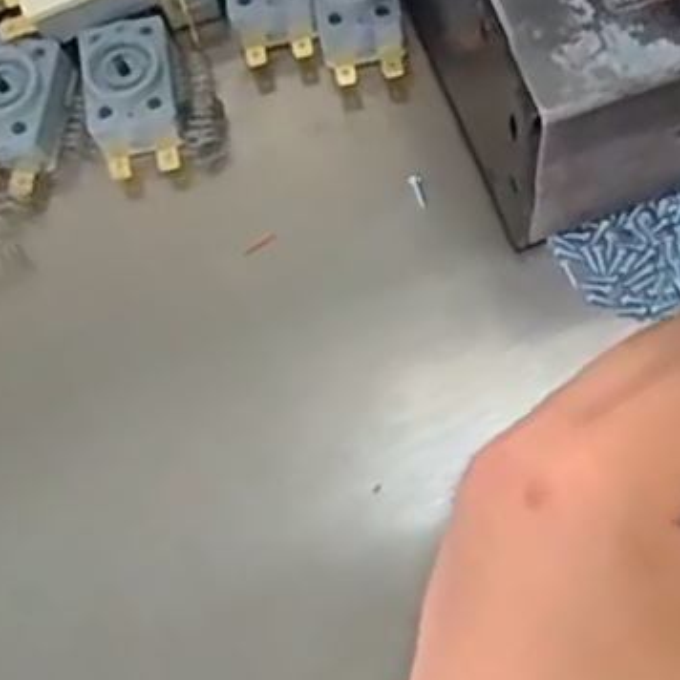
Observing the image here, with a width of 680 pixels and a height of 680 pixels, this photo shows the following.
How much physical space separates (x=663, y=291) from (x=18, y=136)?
0.20 m

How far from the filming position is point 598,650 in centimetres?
21.7

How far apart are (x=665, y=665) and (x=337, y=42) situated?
0.686 ft

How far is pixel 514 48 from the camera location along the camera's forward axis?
254 millimetres

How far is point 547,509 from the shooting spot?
22.5 centimetres

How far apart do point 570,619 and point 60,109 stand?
22.2 centimetres

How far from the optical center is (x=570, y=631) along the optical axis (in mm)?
217

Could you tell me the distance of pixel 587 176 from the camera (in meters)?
0.28

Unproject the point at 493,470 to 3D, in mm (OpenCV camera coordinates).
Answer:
(35, 30, 245)

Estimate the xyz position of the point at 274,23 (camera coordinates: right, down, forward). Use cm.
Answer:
(-2.0, -9.9, 34.2)

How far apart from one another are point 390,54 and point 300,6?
0.03m

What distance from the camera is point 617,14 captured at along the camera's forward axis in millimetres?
253

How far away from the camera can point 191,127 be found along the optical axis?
0.34 meters

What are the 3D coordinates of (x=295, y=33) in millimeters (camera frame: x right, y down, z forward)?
(-14, -96, 342)

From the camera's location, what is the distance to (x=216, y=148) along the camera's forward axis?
0.34m

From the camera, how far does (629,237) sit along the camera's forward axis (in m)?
0.32
